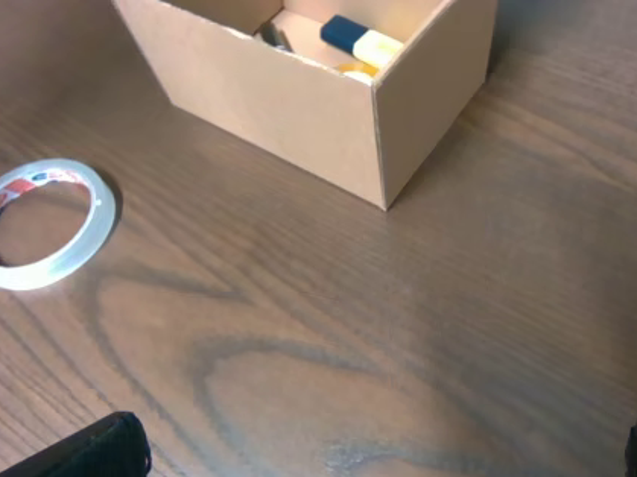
Q1. If the photo were flipped horizontally, which side would the tape roll seen at (17, 278) be on, right or left?
A1. Right.

Q2. Suppose the picture is rotated 360 degrees. Which side of the gripper would the tape roll seen at (17, 278) then be on, left or right?
A2. Left.

